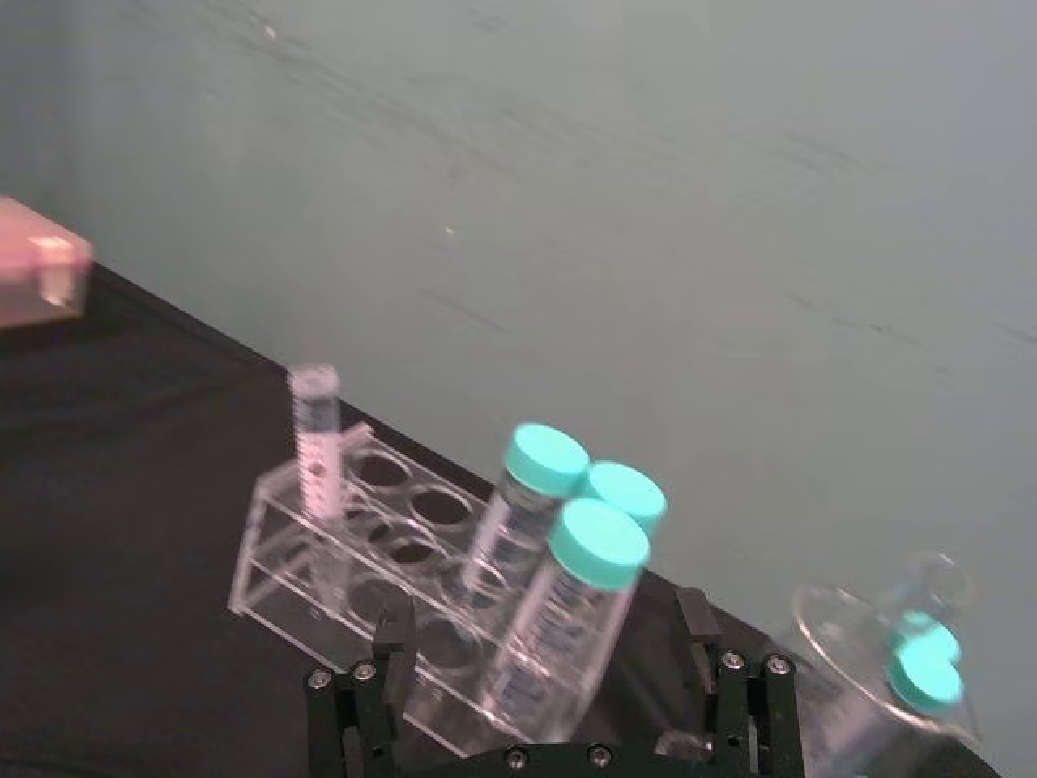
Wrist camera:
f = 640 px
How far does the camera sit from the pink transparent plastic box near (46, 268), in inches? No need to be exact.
16 in

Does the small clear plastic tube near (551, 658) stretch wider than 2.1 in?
no

